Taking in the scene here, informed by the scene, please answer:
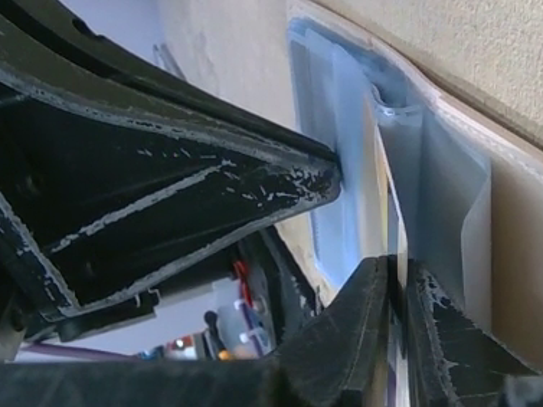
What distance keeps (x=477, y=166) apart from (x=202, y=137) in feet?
0.252

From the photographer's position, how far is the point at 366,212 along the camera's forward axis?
0.576 ft

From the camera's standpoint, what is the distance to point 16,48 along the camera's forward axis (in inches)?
6.02

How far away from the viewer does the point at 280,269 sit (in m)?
0.389

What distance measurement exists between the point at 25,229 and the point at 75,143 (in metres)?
0.024

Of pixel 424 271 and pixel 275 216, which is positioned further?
pixel 275 216

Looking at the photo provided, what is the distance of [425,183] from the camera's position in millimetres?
144

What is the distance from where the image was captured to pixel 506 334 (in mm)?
136

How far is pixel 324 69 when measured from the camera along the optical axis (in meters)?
0.184

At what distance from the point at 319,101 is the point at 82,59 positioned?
0.217 feet

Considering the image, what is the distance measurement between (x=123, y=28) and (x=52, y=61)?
0.547 m

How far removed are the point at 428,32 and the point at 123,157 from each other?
0.086m

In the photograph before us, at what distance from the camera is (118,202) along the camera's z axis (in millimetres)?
179

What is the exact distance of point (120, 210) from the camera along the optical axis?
0.578 ft

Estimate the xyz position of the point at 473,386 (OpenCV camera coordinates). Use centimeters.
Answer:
(2.4, 2.2, 7.2)

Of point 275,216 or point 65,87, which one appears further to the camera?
point 275,216

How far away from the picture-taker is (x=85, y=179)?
177 mm

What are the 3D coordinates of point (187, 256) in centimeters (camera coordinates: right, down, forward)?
(-2.2, 1.5, 18.8)

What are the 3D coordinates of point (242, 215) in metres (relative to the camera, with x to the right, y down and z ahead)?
(-0.007, 0.003, 0.190)

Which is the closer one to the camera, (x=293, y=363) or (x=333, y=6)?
(x=293, y=363)

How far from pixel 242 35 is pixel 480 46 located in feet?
0.706

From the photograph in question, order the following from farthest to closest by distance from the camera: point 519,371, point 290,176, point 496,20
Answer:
point 290,176 → point 496,20 → point 519,371

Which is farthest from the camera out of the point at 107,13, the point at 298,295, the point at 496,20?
the point at 107,13
